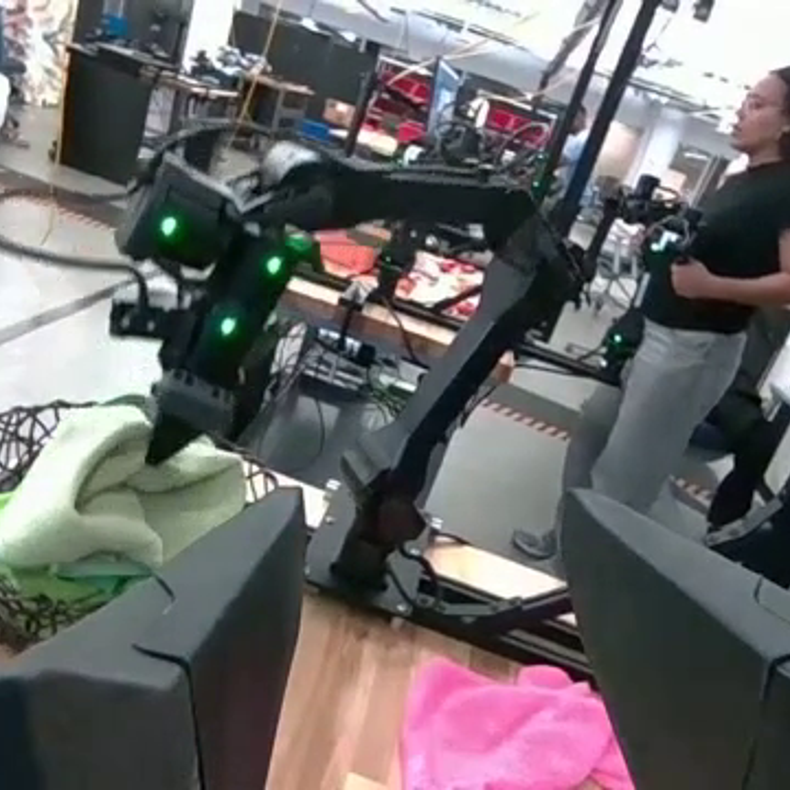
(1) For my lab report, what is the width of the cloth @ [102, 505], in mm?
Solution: 188 mm.
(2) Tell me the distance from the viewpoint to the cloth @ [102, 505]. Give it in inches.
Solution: 21.9 in.
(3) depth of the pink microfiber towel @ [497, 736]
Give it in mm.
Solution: 637 mm.
